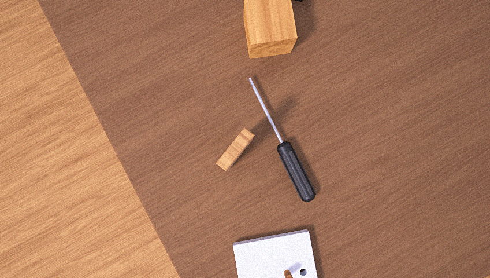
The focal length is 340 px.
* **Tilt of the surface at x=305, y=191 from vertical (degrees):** 82
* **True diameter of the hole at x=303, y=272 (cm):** 0.6
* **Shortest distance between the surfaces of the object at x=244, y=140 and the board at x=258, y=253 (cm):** 6.6
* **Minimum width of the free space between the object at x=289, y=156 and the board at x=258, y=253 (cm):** 2.5
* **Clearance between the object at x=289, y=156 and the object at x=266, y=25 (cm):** 2.0
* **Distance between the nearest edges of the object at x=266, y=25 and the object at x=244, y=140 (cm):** 7.3
